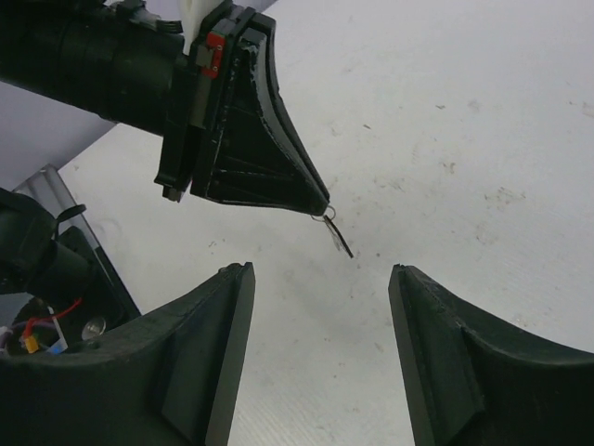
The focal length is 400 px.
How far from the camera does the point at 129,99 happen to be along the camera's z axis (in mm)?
215

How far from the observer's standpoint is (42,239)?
1.432 ft

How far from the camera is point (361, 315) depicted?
37.0 cm

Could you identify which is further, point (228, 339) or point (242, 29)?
point (242, 29)

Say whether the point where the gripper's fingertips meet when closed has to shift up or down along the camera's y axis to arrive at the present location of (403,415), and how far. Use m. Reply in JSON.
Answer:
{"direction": "down", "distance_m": 0.134}

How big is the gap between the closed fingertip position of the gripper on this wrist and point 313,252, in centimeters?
27.9

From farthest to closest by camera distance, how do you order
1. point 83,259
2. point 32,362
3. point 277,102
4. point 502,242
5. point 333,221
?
point 83,259 → point 333,221 → point 502,242 → point 277,102 → point 32,362

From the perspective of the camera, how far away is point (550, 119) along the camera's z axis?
413mm

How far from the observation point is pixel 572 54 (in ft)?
1.481

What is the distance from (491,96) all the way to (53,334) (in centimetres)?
58.8

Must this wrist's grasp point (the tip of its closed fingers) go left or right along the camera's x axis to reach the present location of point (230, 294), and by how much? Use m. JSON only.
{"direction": "left", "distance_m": 0.029}

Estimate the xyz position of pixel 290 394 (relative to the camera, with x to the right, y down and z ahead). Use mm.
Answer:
(-5, 150, 353)

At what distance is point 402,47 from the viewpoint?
1.860 feet

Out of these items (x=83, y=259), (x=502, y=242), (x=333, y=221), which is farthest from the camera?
(x=83, y=259)

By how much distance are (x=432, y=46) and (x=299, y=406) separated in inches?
19.20

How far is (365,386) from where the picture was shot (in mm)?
334

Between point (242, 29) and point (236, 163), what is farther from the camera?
point (236, 163)

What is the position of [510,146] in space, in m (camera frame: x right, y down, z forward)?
(0.228, -0.082, 0.412)

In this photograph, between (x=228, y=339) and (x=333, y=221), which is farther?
(x=333, y=221)

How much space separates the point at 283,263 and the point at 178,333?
34.9cm

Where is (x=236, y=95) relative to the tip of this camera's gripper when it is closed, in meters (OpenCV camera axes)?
(-0.040, -0.083, 0.059)

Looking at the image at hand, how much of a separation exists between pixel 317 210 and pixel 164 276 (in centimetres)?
28.1

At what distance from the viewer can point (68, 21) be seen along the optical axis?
20.7 centimetres

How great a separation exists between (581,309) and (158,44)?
0.352m

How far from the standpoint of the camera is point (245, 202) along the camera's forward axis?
258 mm

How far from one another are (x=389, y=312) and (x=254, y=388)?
14.0cm

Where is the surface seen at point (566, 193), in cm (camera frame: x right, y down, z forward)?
(25.6, -2.8, 36.1)
